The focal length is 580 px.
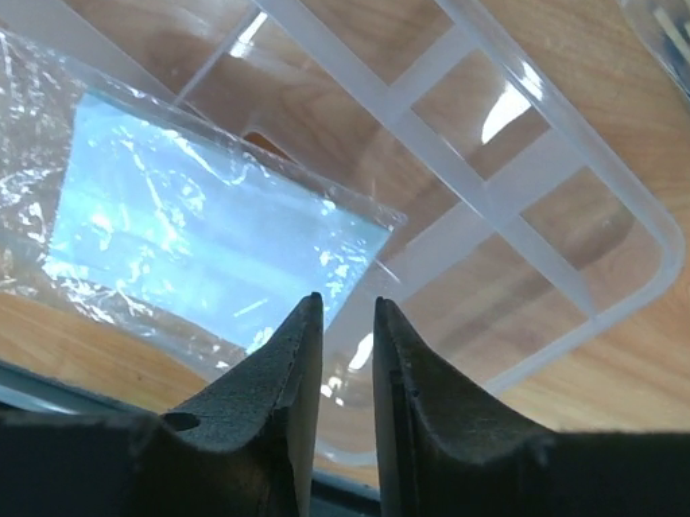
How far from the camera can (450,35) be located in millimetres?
166

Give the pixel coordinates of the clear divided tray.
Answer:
(471, 116)

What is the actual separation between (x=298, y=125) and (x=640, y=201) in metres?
0.12

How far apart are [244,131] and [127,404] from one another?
0.15 meters

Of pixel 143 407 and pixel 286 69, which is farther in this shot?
pixel 143 407

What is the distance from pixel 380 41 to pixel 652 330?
15.1cm

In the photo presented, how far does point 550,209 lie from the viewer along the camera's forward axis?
195 millimetres

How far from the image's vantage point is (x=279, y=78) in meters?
0.18

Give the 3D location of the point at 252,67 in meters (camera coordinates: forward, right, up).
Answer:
(0.176, -0.028, 0.058)

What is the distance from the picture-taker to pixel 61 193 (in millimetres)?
163

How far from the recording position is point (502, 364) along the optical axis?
23.7 cm

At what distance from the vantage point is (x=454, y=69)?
0.561 ft

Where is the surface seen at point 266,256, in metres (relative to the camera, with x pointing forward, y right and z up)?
(0.169, -0.023, 0.001)

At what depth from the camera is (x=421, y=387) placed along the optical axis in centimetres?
8.9

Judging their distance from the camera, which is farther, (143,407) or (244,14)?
(143,407)

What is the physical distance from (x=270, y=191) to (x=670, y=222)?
0.14m

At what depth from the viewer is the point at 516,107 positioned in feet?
0.58

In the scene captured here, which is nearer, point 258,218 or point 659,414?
point 258,218
